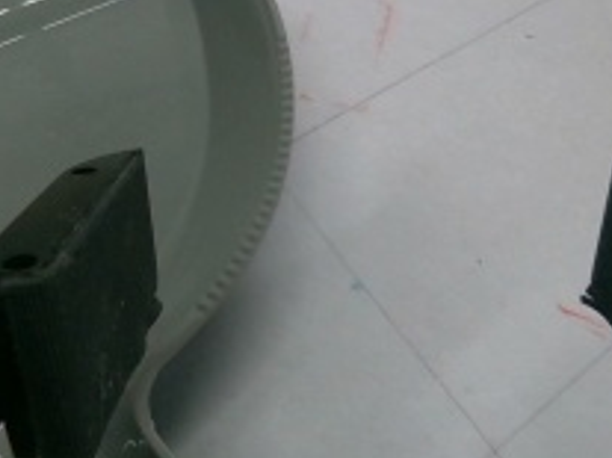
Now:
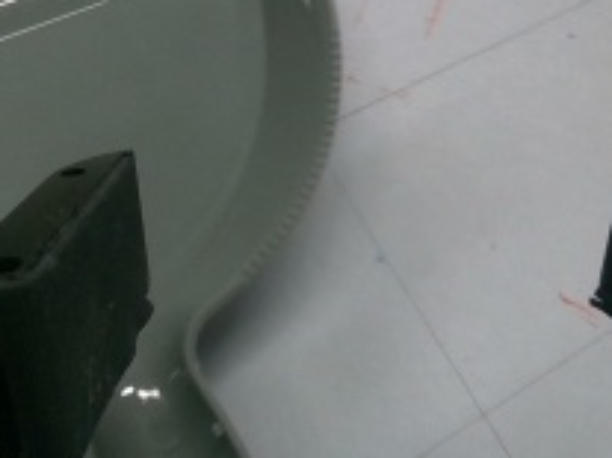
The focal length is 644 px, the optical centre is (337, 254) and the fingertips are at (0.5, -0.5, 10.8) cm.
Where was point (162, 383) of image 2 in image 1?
[115, 457]
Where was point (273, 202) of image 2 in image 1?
[229, 233]
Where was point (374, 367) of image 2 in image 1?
[363, 410]
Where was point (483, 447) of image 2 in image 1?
out of view
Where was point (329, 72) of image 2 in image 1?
[279, 88]
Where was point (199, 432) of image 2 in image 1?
out of view
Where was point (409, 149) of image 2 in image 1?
[374, 165]
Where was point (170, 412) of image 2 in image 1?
out of view
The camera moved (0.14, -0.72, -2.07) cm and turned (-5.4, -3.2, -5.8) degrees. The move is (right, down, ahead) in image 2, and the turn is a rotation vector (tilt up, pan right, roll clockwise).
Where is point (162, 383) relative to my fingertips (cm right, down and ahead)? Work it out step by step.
In image 1: (115, 457)
Lens distortion: small, but the parallax is too slight for a reliable depth
Estimated depth ≈ 15.1 cm
Right of the camera = (x − centre x) × depth / focal length = (162 − 337) × 15.1 / 644 = -4.1 cm
Down from the camera = (y − centre y) × depth / focal length = (383 − 254) × 15.1 / 644 = 3.0 cm
Offset = (right, down, depth) − fingertips = (-4.1, 3.0, 15.1) − (0.5, -0.5, 10.8) = (-4.6, 3.5, 4.3) cm
Between the fingers? no
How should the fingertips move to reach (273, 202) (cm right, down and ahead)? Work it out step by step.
In image 1: (229, 233)
Lens distortion: small
Corrected for the turn = (229, 233) rotated by (5.4, 3.2, 5.8) degrees = (271, 163)
Disparity in y = 163 − 202 = -39 px
Pixels from centre = 163 − 254 = -91 px
Depth = (focal length × move down − pixels from centre × move ahead) / disparity = (644 × (-0.72) − (-91) × (-2.07)) / (-39) = (-463.68 − 188.37) / (-39) = -652.05 / (-39) = 16.7 cm
Right of the camera = (x − centre x) × depth / focal length = (273 − 337) × 16.7 / 644 = -1.7 cm
Down from the camera = (y − centre y) × depth / focal length = (202 − 254) × 16.7 / 644 = -1.3 cm
Offset = (right, down, depth) − fingertips = (-1.7, -1.3, 16.7) − (0.5, -0.5, 10.8) = (-2.2, -0.8, 5.9) cm
Between the fingers? no
